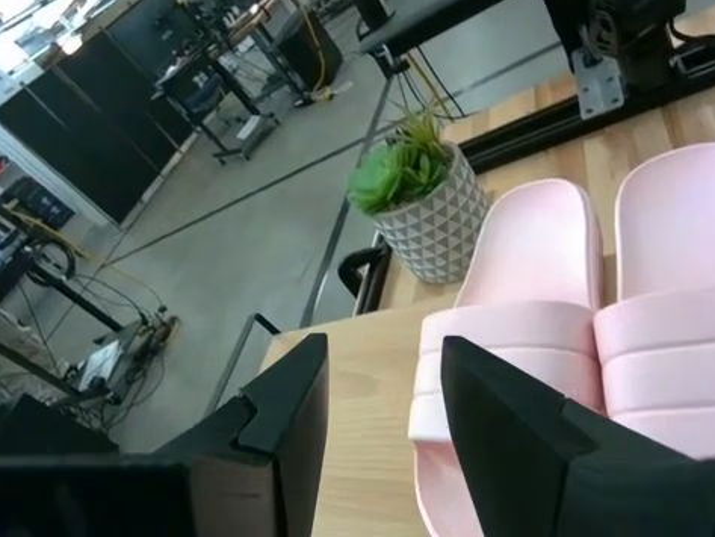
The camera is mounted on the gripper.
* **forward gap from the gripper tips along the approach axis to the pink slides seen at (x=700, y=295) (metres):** 0.072
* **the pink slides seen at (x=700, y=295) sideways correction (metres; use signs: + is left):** -0.125
